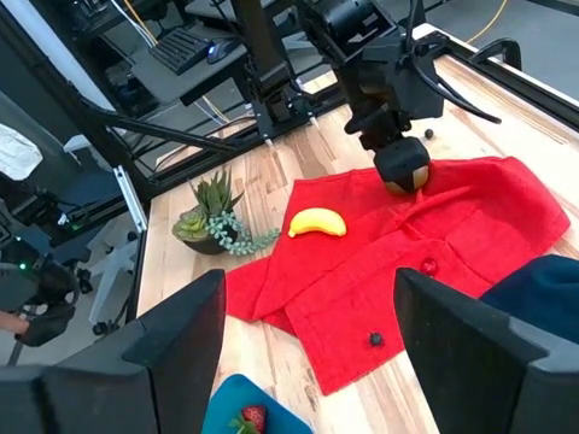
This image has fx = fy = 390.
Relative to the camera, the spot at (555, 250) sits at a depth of 44.6 centimeters.
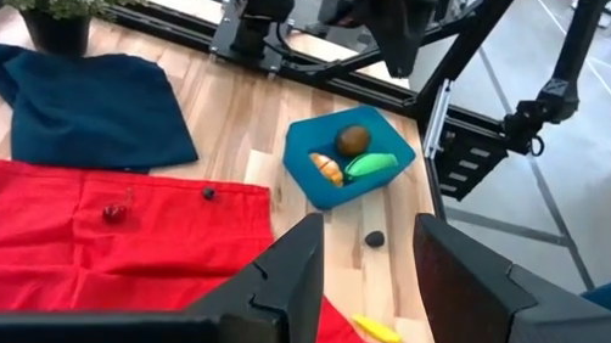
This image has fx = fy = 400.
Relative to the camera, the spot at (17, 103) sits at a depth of 50.7 centimeters.
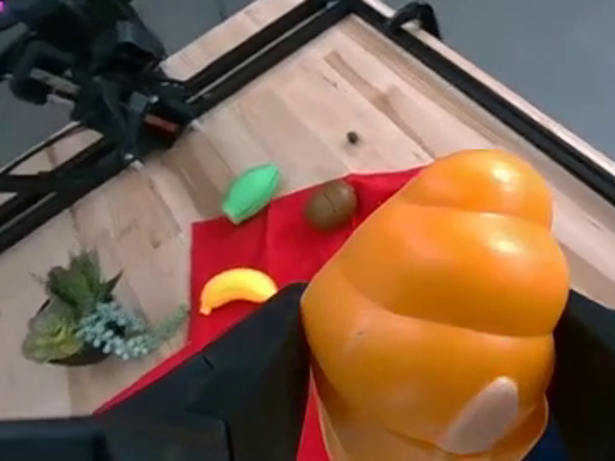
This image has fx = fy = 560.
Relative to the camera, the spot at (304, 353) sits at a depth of 9.4 centimeters.
